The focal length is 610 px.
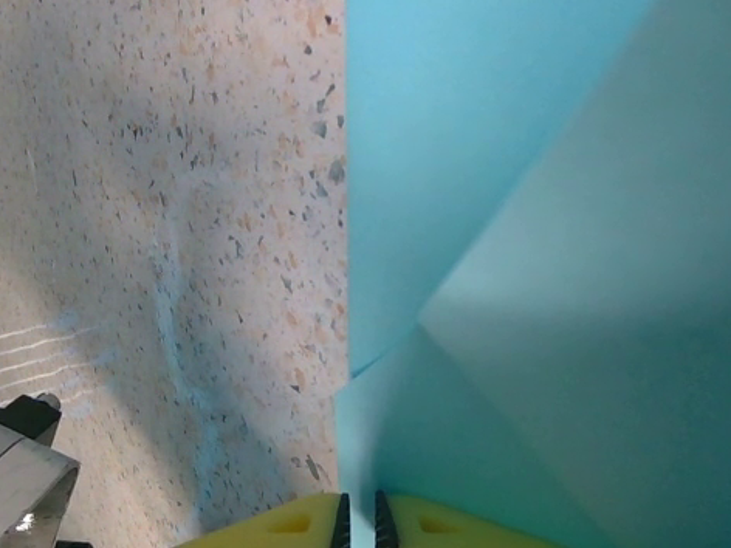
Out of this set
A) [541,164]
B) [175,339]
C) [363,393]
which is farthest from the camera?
[175,339]

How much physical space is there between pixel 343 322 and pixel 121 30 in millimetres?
95

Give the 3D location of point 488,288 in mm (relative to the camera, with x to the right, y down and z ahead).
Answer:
(14, 2, 69)

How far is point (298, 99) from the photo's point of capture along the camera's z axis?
95 millimetres

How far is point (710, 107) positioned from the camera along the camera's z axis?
4.9cm

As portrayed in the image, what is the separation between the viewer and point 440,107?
7.0 centimetres

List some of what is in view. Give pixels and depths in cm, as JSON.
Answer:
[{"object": "paper", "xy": [601, 307], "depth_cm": 5.9}]

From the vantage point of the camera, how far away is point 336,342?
101 mm

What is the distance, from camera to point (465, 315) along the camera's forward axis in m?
0.072

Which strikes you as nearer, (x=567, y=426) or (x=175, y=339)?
(x=567, y=426)

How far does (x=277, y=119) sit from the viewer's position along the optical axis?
0.100 meters

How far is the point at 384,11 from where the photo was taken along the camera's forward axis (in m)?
0.074

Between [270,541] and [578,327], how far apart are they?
43 millimetres

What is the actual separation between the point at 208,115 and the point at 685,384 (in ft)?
0.316

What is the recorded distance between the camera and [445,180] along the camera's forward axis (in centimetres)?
7.1

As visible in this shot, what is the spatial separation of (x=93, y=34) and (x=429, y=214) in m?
0.125

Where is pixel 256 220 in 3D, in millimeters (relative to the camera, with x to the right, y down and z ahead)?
(-20, -10, 113)

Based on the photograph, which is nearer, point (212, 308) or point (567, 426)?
point (567, 426)
